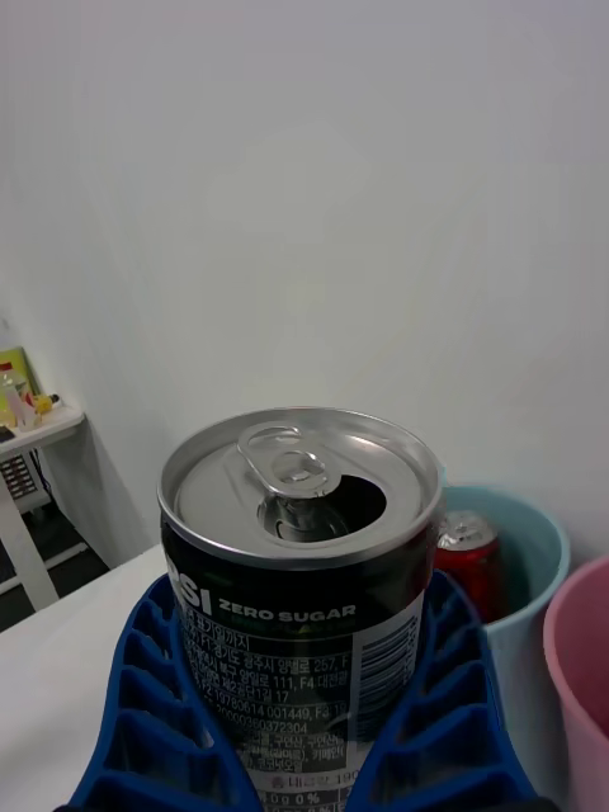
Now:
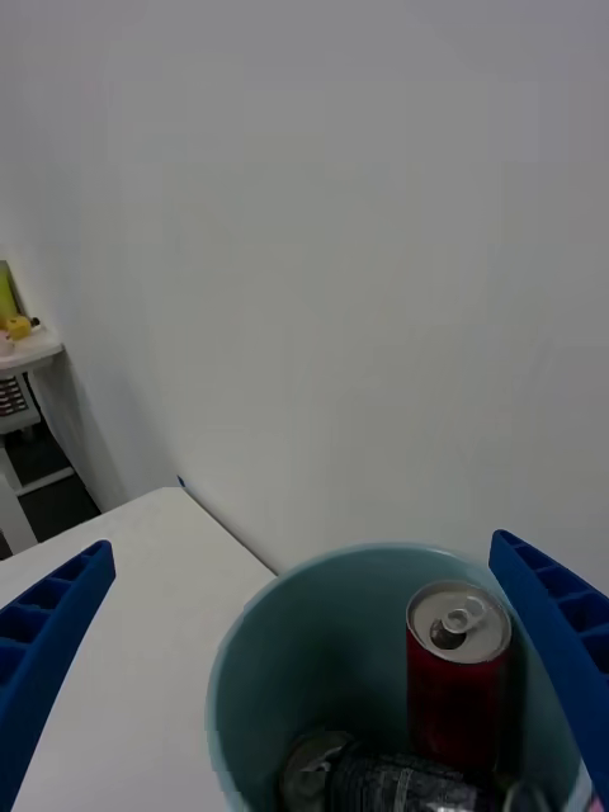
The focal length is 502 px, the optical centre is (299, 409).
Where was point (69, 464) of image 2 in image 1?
[81, 540]
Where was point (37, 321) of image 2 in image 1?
[57, 397]
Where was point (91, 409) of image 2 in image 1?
[115, 471]
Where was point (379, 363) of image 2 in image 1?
[391, 362]
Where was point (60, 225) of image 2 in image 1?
[90, 304]
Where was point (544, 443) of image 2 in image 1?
[514, 392]
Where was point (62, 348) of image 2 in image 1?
[85, 417]
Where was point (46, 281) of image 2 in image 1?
[70, 357]
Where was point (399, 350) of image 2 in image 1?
[404, 349]
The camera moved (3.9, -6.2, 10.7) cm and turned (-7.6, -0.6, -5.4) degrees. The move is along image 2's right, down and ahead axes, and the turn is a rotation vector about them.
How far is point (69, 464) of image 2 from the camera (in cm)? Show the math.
Same point in image 1: (81, 540)
Lens distortion: small
With the camera's turn undone = (81, 540) rotated by (7.6, 0.6, 5.4) degrees = (84, 450)
Disparity in x = 84 - 69 = 15 px
Pixels from centre = 84 - 299 = -215 px
Depth = (focal length · move right - pixels from centre · move ahead) / disparity = (502 · 3.9 - (-215) · 10.7) / 15 = (1957.8 - (-2300.5)) / 15 = 4258.3 / 15 = 283.9 cm
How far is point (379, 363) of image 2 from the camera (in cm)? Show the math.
Same point in image 1: (391, 362)
Lens distortion: small
With the camera's turn undone = (391, 362) rotated by (7.6, 0.6, 5.4) degrees = (406, 303)
Disparity in y = 303 - 363 = -60 px
Pixels from centre = 303 - 409 = -106 px
Depth = (focal length · move down - pixels from centre · move ahead) / disparity = (502 · (-6.2) - (-106) · 10.7) / (-60) = (-3112.4 - (-1134.2)) / (-60) = -1978.2 / (-60) = 33.0 cm
